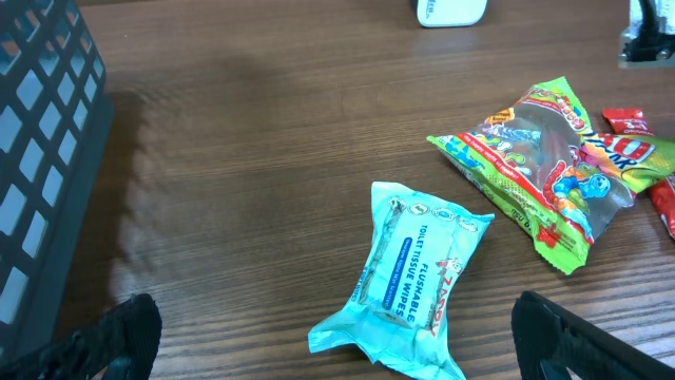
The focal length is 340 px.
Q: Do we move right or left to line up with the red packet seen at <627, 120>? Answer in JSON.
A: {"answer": "right"}
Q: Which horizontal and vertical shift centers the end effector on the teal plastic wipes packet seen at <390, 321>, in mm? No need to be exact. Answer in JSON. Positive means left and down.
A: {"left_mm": -27, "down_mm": 62}
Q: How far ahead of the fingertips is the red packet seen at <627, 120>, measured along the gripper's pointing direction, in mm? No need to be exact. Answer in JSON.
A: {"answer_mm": 243}
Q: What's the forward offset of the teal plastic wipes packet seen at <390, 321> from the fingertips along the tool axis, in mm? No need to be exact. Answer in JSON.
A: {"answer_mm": 55}
